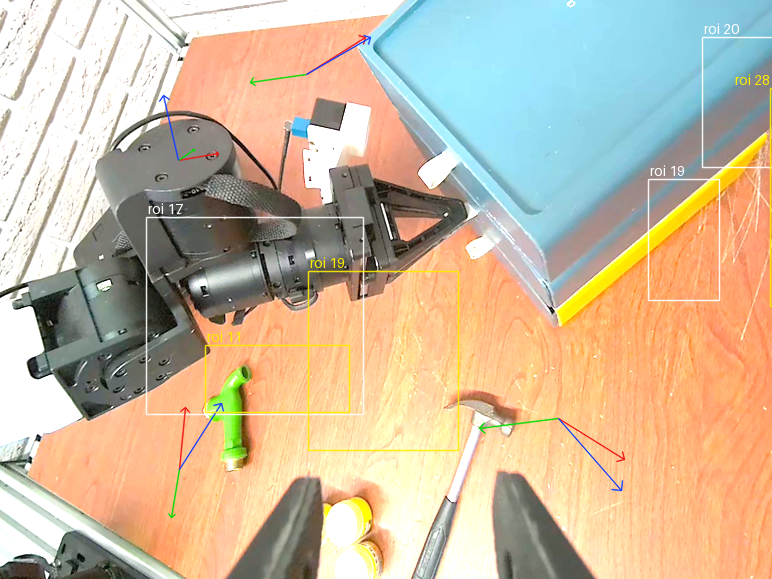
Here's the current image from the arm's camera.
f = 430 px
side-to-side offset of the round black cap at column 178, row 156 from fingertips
0.127 metres left

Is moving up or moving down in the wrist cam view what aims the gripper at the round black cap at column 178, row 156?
up

